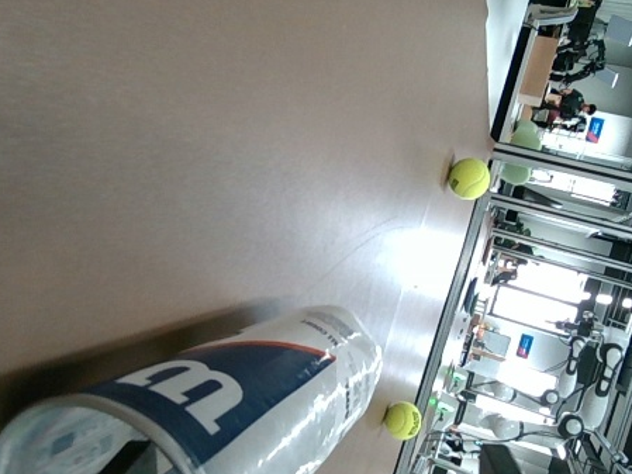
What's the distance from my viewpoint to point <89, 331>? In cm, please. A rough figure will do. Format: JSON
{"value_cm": 19}
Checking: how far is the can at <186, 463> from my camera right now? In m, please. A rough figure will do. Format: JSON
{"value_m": 0.15}
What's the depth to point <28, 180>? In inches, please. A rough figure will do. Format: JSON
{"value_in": 6}
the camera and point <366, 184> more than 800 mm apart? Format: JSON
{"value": false}
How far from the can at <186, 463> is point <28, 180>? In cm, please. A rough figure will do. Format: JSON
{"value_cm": 9}
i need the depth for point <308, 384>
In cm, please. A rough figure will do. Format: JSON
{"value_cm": 22}
